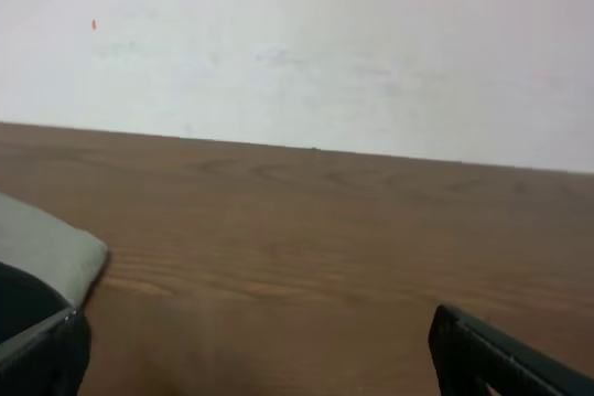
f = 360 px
Q: If air were blown at the beige garment located at <35, 235> from the outside inward toward the photo's middle, which way would the beige garment located at <35, 235> be pushed, left or right?
A: right
Q: Sliding the beige garment located at <35, 235> straight sideways out of the frame, which way is the shorter trip, left or right?
A: left
